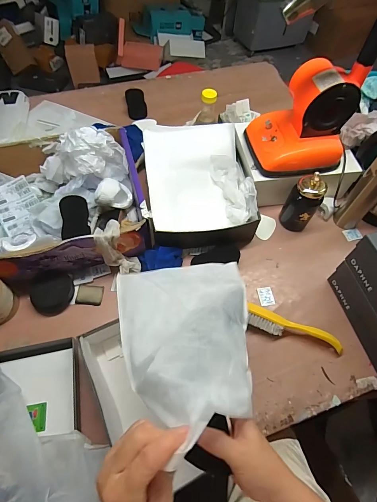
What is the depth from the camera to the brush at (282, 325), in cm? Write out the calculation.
Opposite edges: (247, 313), (342, 350)
Actual size across the view ≈ 22.0 cm
Size in pixels = √((342 - 247)² + (350 - 313)²) = 102 px
Focal length ≈ 300 px
Distance from the camera = focal length × actual size / size in pixels = 300 × 22.0 / 102 = 64.7 cm
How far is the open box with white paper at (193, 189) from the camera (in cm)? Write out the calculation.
Opposite edges: (201, 125), (201, 246)
Actual size across the view ≈ 31.5 cm
Size in pixels = 246 - 125 = 121 px
Distance from the camera = focal length × actual size / size in pixels = 300 × 31.5 / 121 = 78.1 cm
